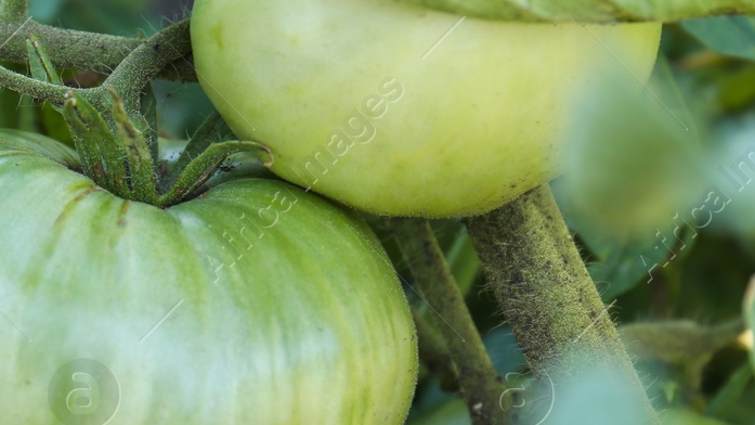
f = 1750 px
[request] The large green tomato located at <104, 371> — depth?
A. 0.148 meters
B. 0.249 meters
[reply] B. 0.249 meters
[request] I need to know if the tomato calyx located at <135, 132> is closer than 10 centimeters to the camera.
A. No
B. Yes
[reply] A. No
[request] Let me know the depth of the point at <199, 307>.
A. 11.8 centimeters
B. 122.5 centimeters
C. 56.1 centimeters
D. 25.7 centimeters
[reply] D. 25.7 centimeters
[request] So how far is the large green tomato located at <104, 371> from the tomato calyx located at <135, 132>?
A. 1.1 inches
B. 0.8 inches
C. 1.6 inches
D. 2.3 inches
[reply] C. 1.6 inches
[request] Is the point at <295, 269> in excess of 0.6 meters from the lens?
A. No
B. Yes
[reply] A. No
